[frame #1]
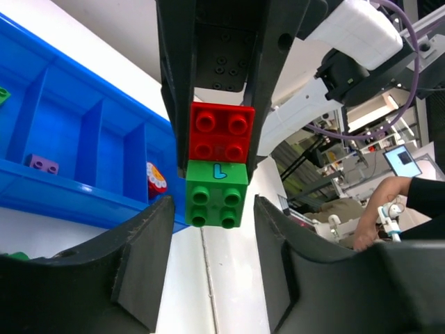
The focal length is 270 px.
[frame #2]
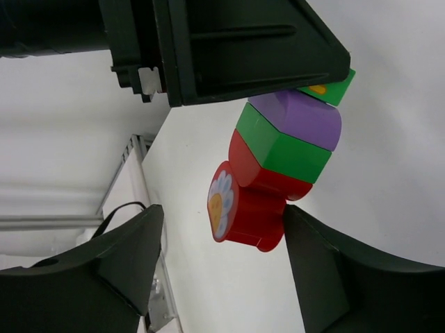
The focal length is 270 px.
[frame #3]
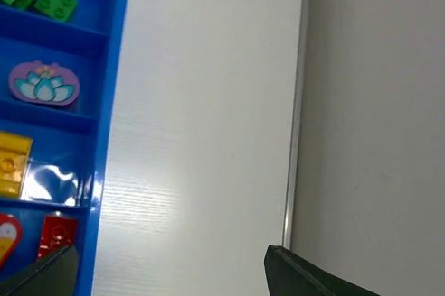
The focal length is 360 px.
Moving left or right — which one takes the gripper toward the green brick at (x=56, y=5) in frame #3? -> Left.
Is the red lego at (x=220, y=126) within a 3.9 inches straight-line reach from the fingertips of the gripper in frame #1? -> Yes.
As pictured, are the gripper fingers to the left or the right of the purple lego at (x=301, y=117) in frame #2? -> Left.
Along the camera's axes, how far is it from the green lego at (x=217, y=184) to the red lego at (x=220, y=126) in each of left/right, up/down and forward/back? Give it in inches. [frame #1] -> Right 0 inches; up 1 inch; forward 0 inches.
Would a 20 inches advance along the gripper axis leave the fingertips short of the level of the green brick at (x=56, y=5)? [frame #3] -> No.
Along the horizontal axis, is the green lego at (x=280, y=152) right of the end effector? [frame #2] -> Yes.
